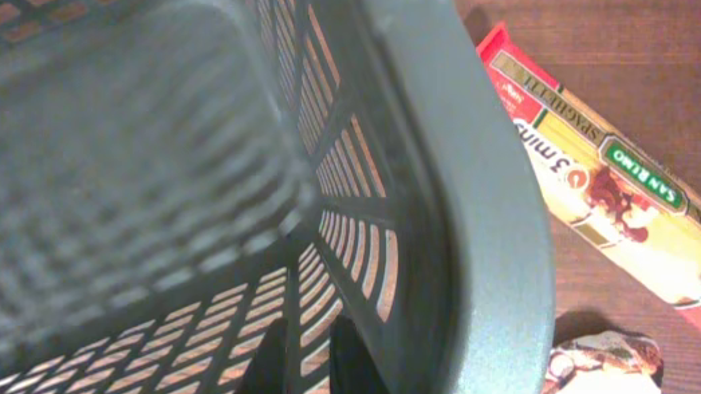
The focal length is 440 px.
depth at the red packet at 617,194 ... 341 mm
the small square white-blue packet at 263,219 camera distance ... Not in view
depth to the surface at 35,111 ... 316 mm
